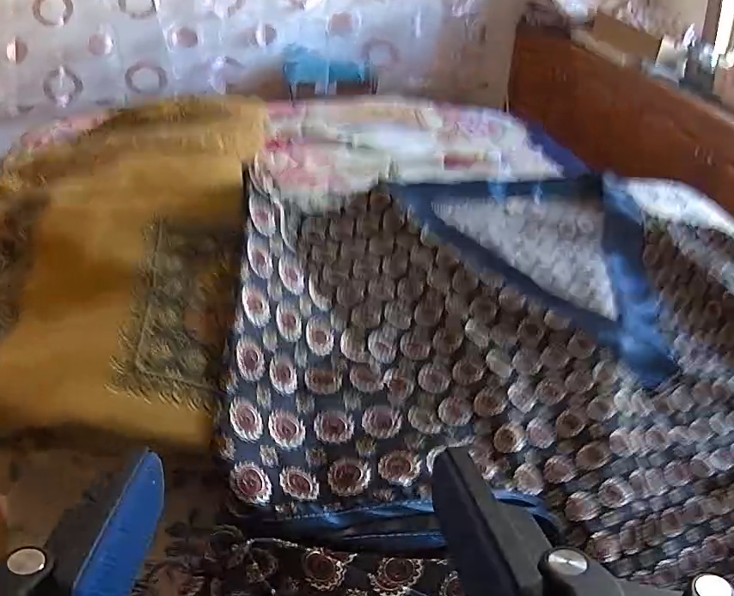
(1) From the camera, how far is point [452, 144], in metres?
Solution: 1.29
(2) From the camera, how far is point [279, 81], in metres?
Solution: 1.93
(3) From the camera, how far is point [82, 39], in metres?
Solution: 1.58
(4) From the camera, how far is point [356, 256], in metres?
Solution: 0.33
